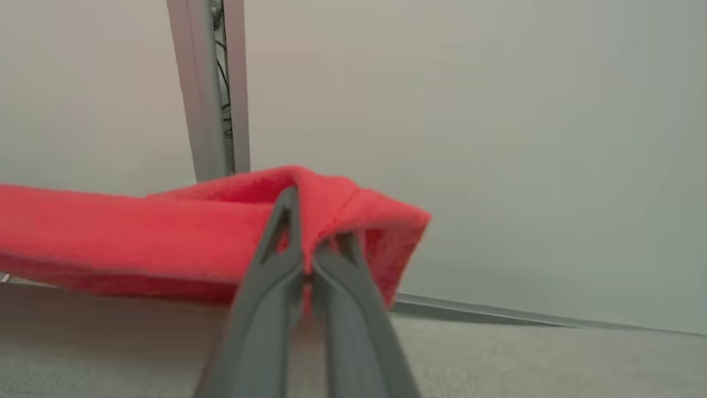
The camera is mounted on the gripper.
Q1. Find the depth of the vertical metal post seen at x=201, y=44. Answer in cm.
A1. 38.3 cm.

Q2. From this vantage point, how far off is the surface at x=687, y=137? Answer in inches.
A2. Depth: 17.5 in.

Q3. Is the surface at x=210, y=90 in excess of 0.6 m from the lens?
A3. No

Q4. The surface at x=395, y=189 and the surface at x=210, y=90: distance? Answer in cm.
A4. 23.2 cm

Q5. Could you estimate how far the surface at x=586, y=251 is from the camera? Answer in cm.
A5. It's about 55.2 cm away.

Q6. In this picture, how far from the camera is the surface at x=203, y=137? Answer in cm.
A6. 45.1 cm, roughly.

